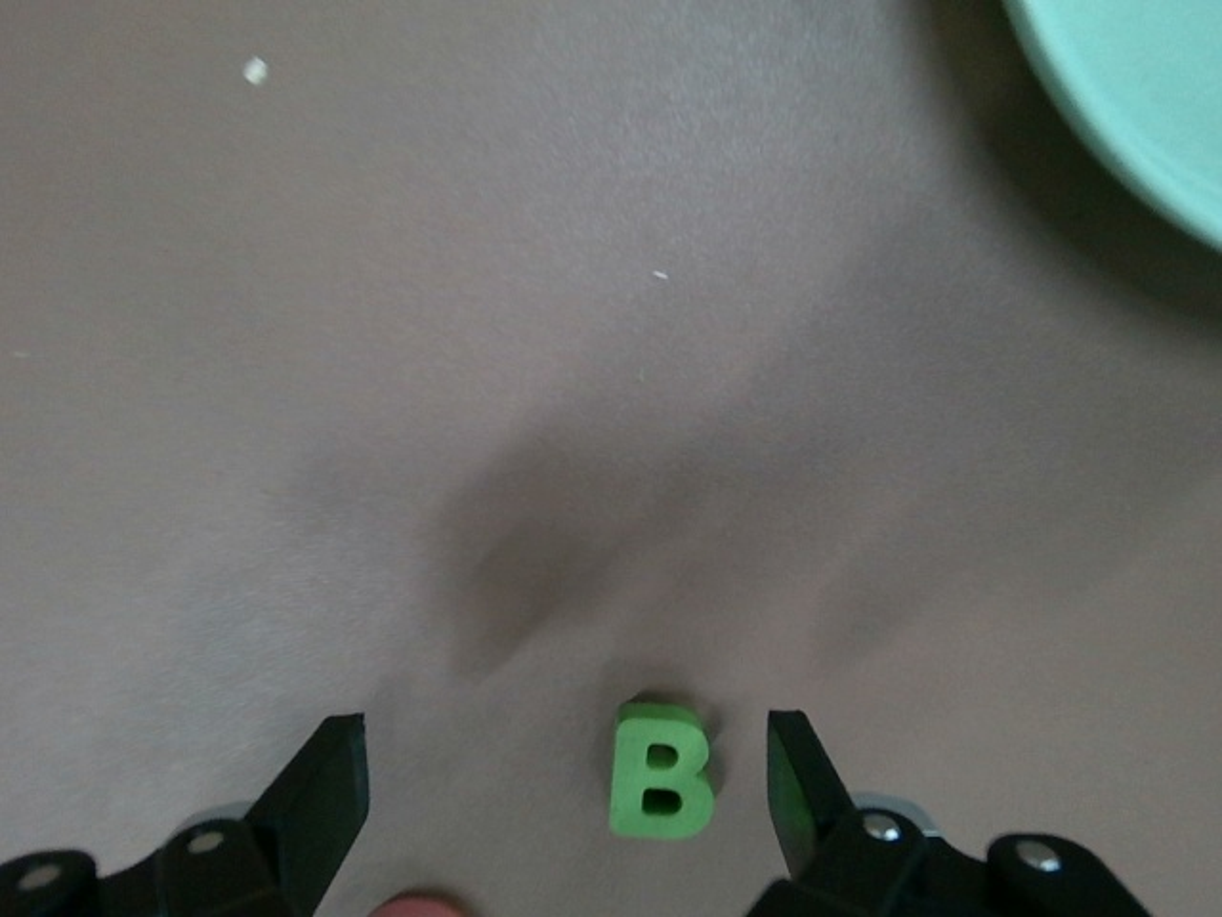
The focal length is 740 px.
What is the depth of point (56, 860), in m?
0.10
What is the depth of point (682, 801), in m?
0.18
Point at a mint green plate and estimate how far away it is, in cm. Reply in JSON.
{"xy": [1131, 67], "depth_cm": 15.2}
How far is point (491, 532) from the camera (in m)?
0.18
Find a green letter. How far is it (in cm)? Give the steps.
Location: (659, 784)
Endpoints: (613, 770), (703, 770)
Span in the image = 703 − 613 = 90 px
Real span ≈ 2.2 cm
Depth = focal length × real span ÷ span in the image = 740 × 2.2 ÷ 90 = 18.1 cm
